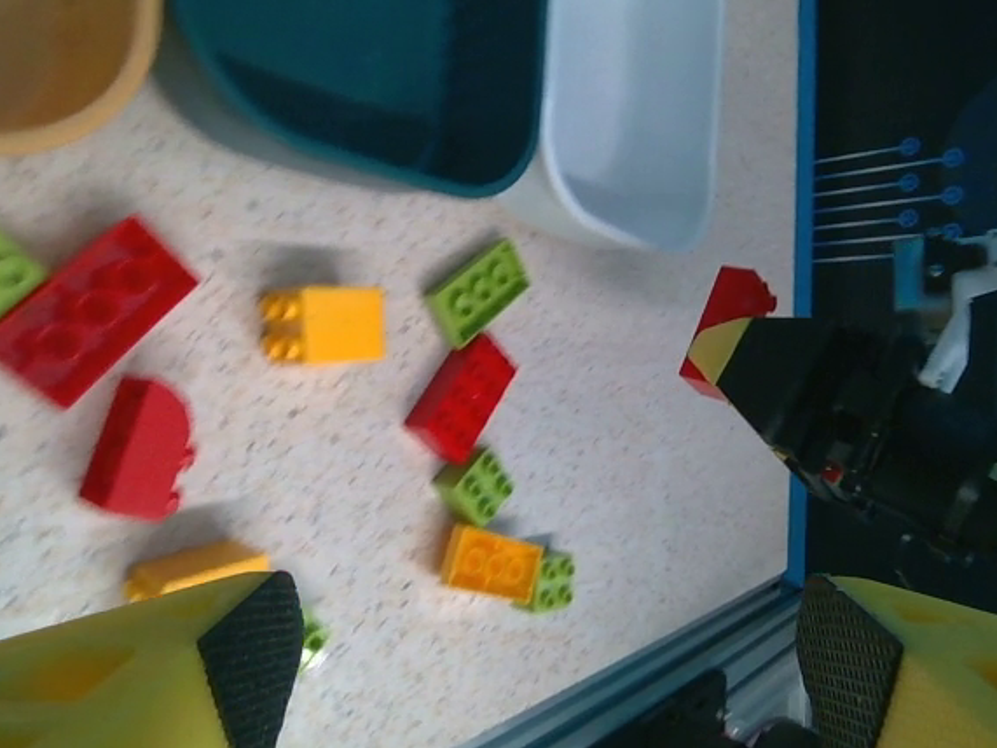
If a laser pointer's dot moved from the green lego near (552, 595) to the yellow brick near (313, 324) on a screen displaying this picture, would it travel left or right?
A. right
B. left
B
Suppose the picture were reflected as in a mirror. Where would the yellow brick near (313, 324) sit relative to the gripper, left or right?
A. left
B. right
B
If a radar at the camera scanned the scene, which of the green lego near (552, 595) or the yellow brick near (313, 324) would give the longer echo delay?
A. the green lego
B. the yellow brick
A
